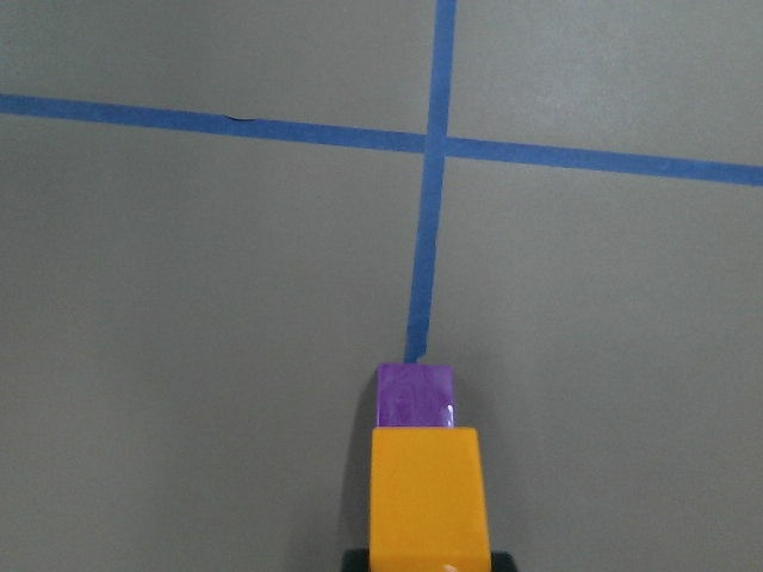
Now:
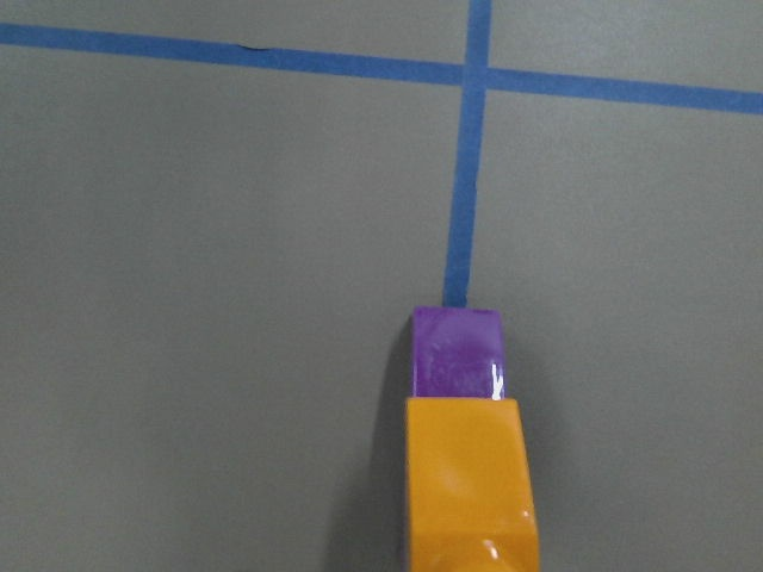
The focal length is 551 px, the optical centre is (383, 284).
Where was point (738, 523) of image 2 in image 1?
[665, 544]
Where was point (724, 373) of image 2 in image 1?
[653, 410]
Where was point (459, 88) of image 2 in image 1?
[422, 155]
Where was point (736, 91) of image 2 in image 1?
[666, 157]
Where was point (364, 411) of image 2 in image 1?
[335, 445]
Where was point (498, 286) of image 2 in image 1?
[455, 332]
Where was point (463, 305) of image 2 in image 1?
[423, 350]
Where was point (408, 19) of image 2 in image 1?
[377, 93]
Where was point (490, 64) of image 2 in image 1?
[449, 134]
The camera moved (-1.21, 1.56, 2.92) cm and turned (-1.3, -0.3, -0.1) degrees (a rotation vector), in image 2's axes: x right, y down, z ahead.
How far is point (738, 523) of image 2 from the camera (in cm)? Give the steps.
Same point in image 1: (665, 544)
Lens distortion: small
Without the rotation = (665, 544) rotated by (1.3, 0.3, 0.1) degrees = (665, 530)
Shift in x = 665 - 738 = -73 px
Pixels from centre = 665 - 383 = 282 px
Depth = (focal length * move right - pixels from centre * move ahead) / shift = (551 * (-1.21) - 282 * 2.92) / (-73) = (-666.71 - 823.44) / (-73) = -1490.15 / (-73) = 20.4 cm
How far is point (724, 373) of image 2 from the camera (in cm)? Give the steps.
Same point in image 1: (653, 410)
Lens distortion: small
Without the rotation = (653, 410) rotated by (1.3, 0.3, 0.1) degrees = (655, 398)
Shift in x = 655 - 724 = -69 px
Pixels from centre = 655 - 383 = 272 px
Depth = (focal length * move right - pixels from centre * move ahead) / shift = (551 * (-1.21) - 272 * 2.92) / (-69) = (-666.71 - 794.24) / (-69) = -1460.95 / (-69) = 21.2 cm
